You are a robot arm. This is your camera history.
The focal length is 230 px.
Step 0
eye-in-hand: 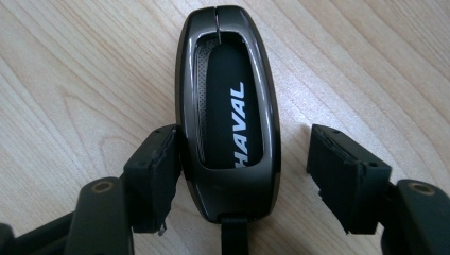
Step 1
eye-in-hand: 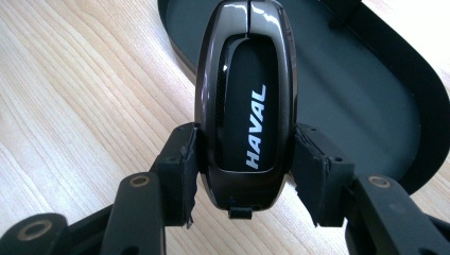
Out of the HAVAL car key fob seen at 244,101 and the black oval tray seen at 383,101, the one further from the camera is the black oval tray.
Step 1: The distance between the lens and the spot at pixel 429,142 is 0.20 m.
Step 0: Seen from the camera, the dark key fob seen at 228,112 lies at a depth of 0.08 m.
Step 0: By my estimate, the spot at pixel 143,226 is 0.06 m from the camera.
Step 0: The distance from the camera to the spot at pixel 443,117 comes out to 0.11 m.
